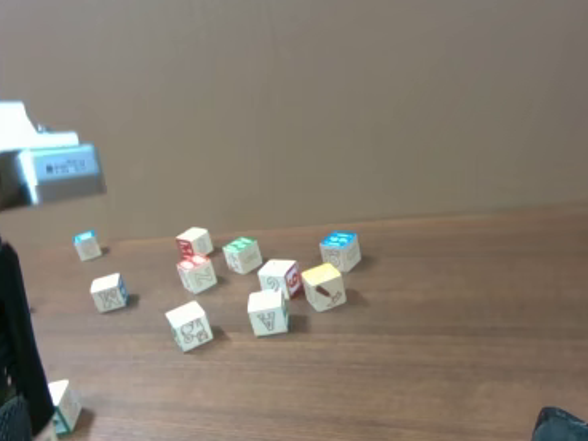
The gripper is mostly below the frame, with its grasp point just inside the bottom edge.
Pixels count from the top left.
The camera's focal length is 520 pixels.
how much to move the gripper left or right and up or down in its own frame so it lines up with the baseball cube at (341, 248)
2.3 inches to the right, 6.0 inches down
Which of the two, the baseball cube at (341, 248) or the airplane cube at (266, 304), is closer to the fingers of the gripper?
airplane cube
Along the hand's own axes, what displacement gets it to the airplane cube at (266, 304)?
0.6 inches to the left, 6.6 inches down, 12.5 inches forward
